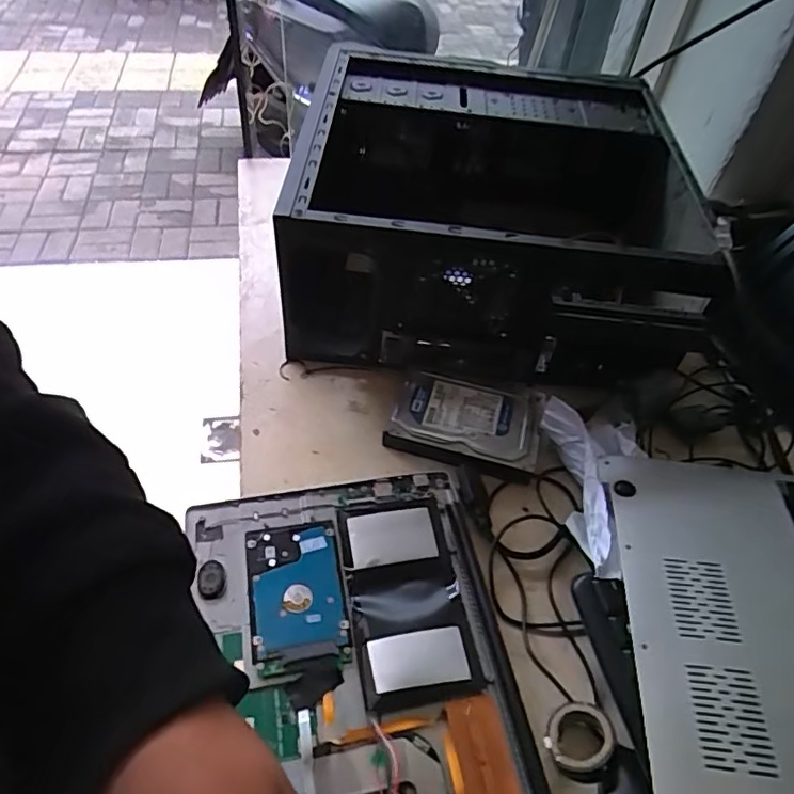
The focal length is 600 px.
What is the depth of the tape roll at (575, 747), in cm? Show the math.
Edge pixels: (579, 702), (579, 782)
Actual span ~ 5.4 cm
Apparent span = 782 - 702 = 80 px
Depth = focal length * actual span / apparent span = 600 * 5.4 / 80 = 40.5 cm
